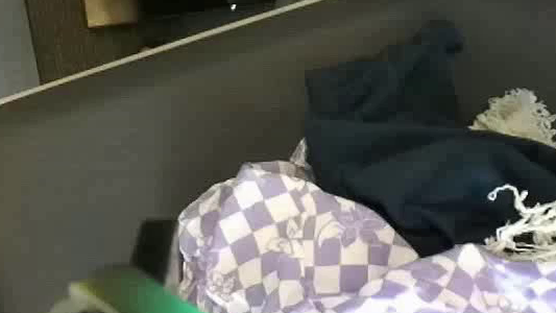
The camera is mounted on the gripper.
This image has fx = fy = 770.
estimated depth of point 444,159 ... 42.5 cm
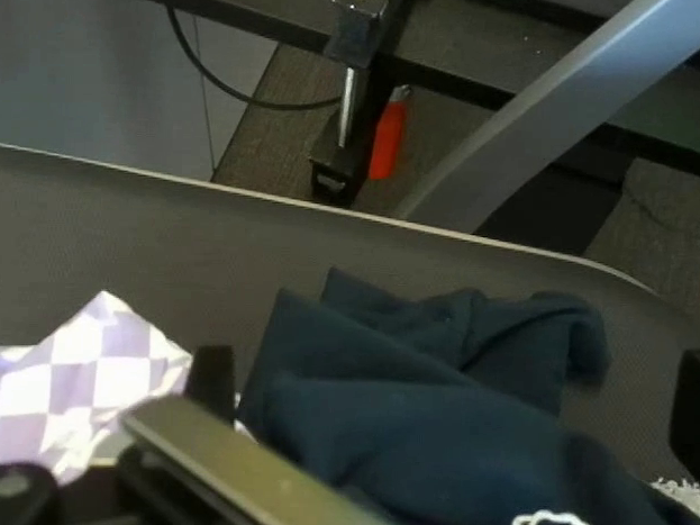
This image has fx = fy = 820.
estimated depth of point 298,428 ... 22.3 cm
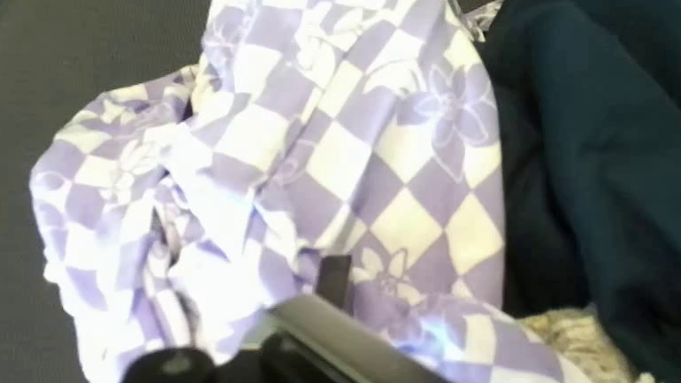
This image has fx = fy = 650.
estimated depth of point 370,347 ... 10.5 cm
